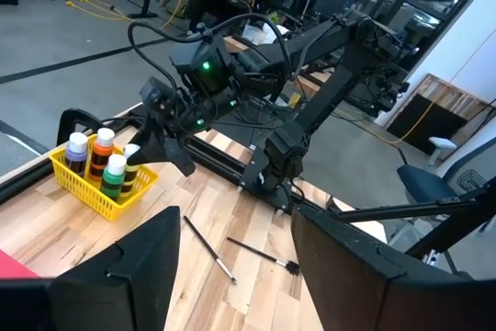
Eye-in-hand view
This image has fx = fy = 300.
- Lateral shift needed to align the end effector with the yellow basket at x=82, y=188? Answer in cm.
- 22.3 centimetres to the left
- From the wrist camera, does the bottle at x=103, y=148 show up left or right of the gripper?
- Left
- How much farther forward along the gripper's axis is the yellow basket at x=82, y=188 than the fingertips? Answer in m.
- 0.339 metres
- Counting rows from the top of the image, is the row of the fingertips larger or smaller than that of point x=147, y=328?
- Smaller
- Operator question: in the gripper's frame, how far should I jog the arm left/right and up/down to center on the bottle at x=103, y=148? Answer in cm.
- 20.0 centimetres to the left / 8.6 centimetres down
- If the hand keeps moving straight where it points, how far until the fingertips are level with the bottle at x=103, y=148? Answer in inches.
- 15.4 inches
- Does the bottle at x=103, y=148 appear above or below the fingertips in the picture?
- Above
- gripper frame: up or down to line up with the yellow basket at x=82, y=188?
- Down
